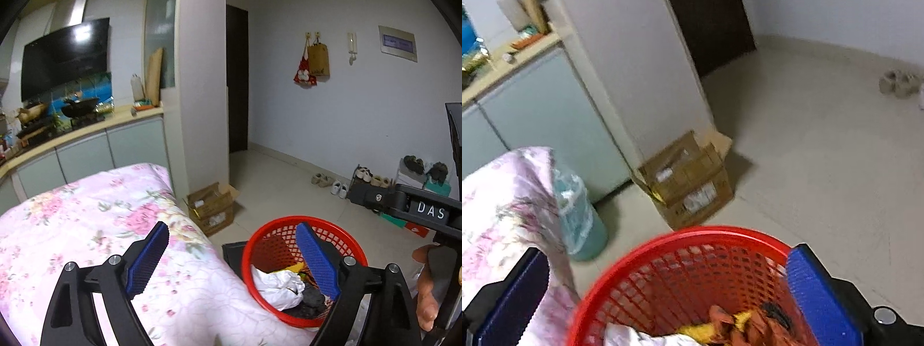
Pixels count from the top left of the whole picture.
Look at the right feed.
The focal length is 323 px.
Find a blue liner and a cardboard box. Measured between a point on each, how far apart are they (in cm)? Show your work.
Blue liner: pixel (578, 219), depth ~ 111.2 cm
Cardboard box: pixel (685, 182), depth ~ 106.3 cm
Offset across the image ~ 40.2 cm
Depth offset = 111.2 - 106.3 = 4.9 cm
Straight-line distance = sqrt(offset across the image**2 + depth offset**2) = sqrt(40.2**2 + 4.9**2) = 40.5 cm
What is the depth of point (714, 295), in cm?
31.2
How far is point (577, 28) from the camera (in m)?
0.851
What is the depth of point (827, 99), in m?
1.461
